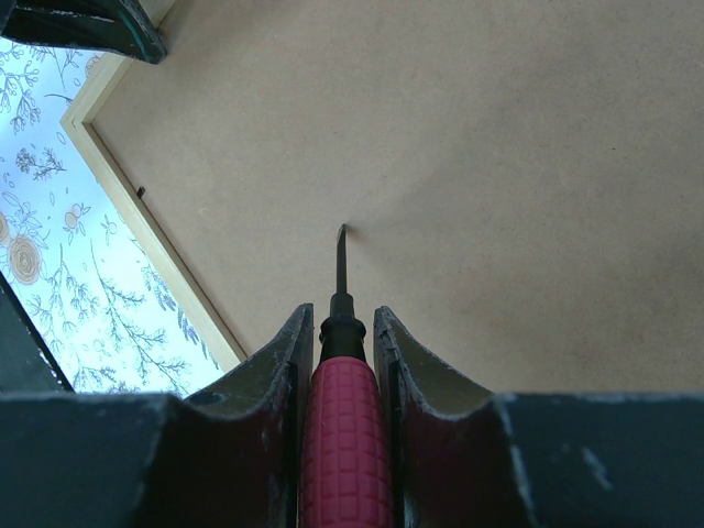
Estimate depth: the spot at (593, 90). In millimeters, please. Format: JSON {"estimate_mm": 178}
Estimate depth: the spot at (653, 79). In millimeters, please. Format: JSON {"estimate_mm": 170}
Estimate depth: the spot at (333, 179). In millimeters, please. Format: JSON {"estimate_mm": 225}
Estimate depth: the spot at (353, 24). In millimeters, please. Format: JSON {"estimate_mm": 212}
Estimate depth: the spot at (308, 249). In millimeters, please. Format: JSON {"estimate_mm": 235}
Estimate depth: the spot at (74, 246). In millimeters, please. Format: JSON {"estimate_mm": 314}
